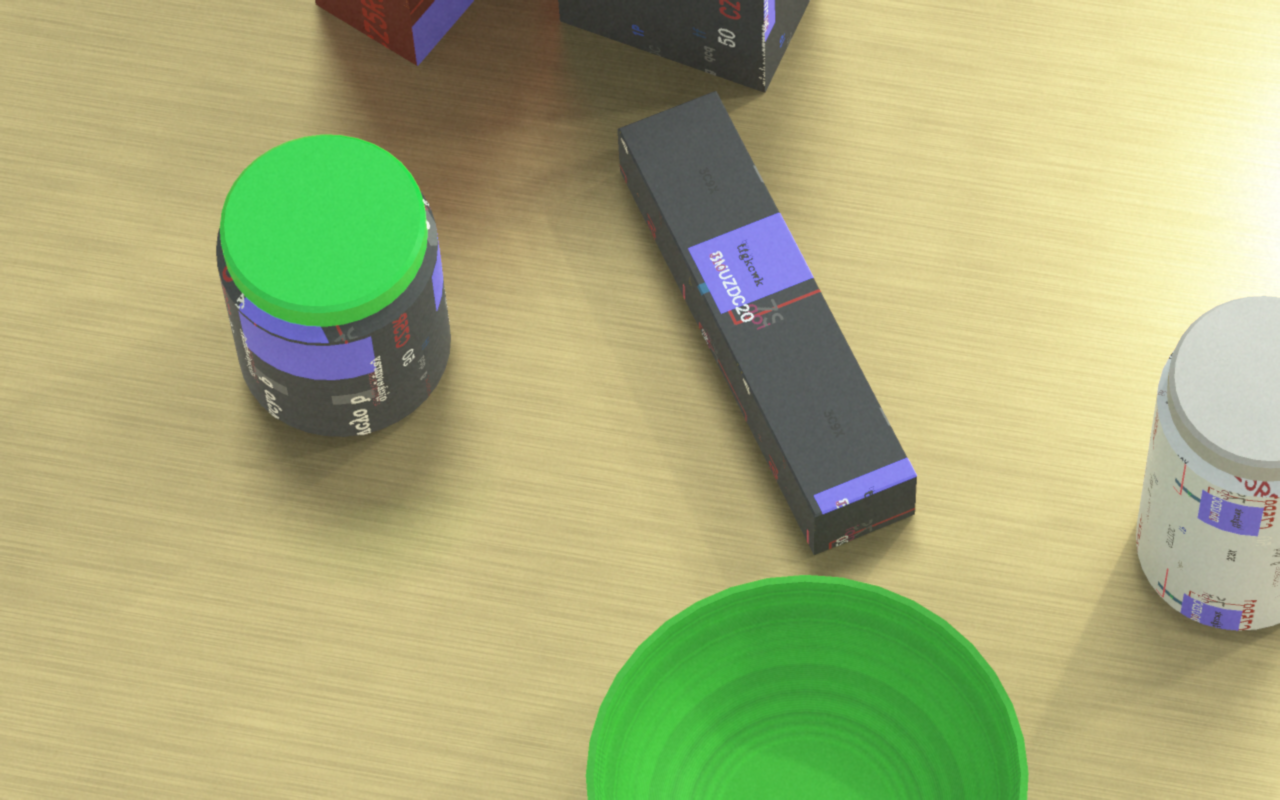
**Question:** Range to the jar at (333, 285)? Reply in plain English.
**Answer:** The jar at (333, 285) lies at roughly 1.79 m from the camera.

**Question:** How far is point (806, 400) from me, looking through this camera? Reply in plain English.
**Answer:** In camera coordinates, point (806, 400) has a depth of 1.84 m.

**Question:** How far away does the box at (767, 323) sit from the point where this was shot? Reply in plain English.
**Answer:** The photo places the box at (767, 323) at a depth of 1.85 m.

